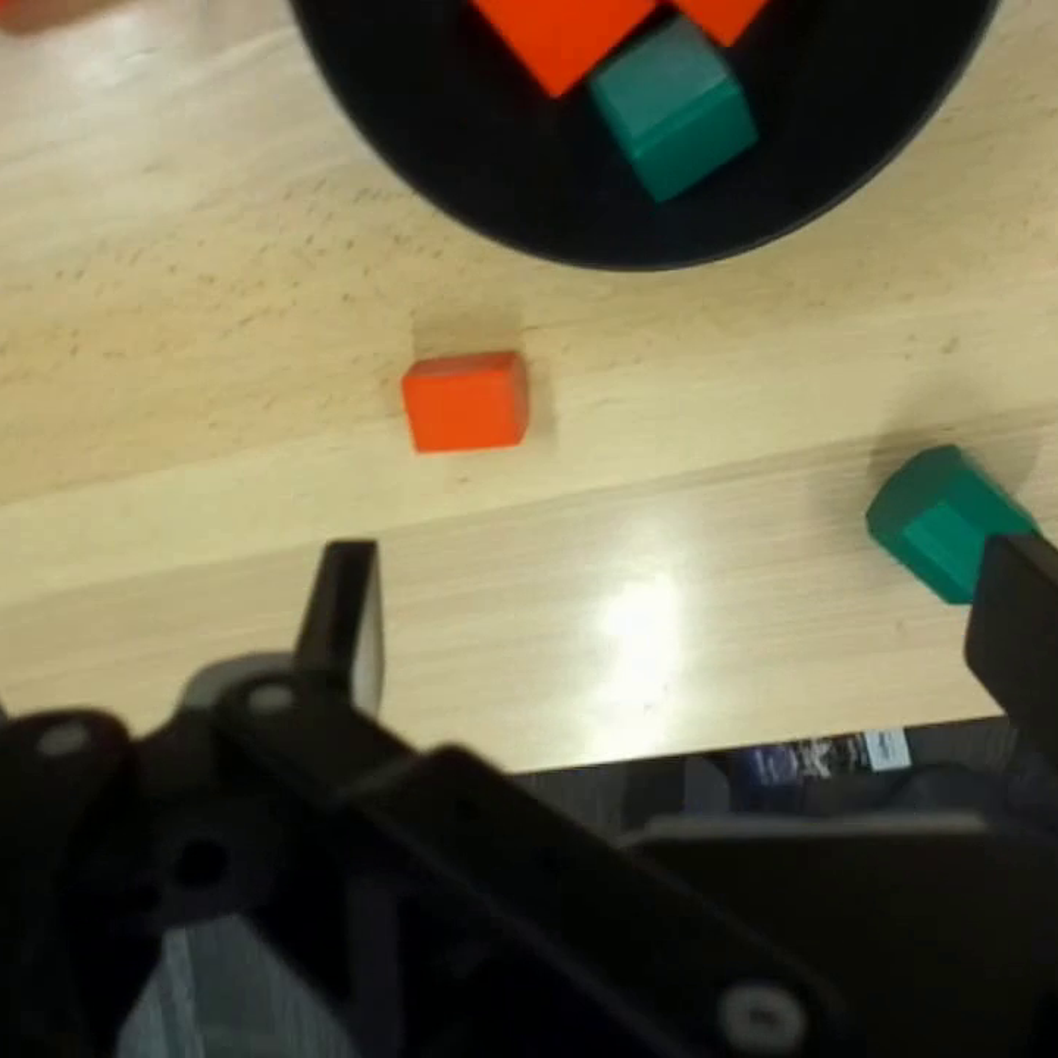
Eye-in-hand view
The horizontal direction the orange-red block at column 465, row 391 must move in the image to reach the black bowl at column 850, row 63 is right.
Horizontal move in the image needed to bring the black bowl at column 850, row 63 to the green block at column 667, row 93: left.
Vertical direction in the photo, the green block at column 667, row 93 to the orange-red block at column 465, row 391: down.
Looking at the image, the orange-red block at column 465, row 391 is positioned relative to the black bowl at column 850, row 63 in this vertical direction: down.
